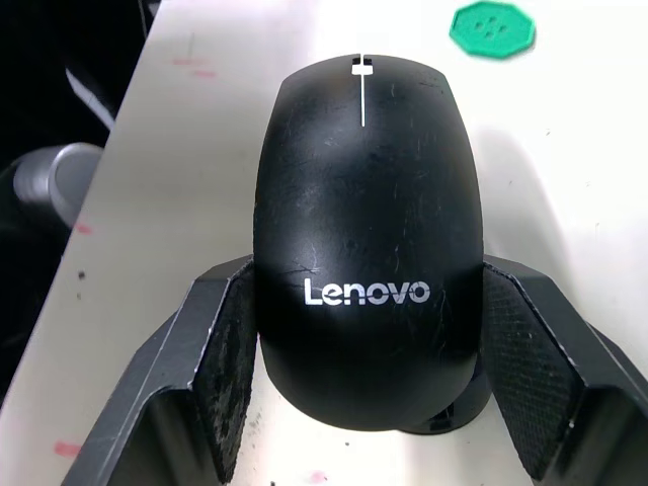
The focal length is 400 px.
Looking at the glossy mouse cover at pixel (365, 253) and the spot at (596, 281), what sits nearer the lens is the glossy mouse cover at pixel (365, 253).
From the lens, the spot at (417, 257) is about 3.2 inches away.
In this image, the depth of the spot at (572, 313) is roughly 2.5 inches.
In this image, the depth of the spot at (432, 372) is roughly 3.2 inches.
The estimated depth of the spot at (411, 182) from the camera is 3.4 inches.
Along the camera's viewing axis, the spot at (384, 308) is 3.1 inches out.
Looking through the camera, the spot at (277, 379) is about 3.6 inches away.
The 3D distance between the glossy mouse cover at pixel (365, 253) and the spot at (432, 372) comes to 1.1 inches.
